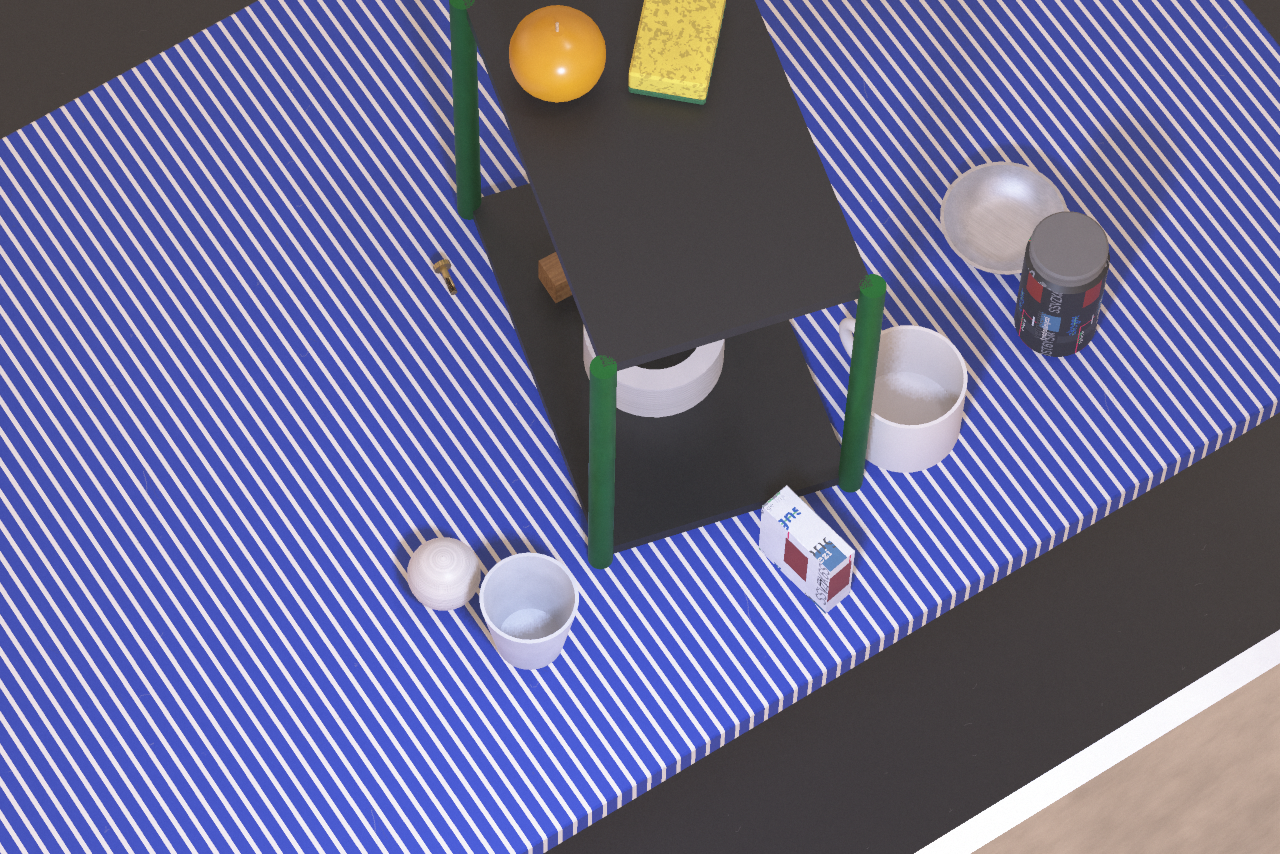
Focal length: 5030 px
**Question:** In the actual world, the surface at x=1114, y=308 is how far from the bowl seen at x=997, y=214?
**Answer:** 0.4 ft.

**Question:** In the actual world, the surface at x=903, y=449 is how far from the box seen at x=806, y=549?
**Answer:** 0.4 ft.

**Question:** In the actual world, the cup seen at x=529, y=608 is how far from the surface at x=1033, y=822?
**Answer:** 2.1 ft.

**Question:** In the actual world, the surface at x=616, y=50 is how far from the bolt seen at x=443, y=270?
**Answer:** 1.1 ft.

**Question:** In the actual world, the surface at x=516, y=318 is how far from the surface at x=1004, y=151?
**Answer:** 1.4 ft.

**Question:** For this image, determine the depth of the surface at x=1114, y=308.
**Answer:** 13.2 ft.

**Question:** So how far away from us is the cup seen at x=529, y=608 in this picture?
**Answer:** 12.8 ft.

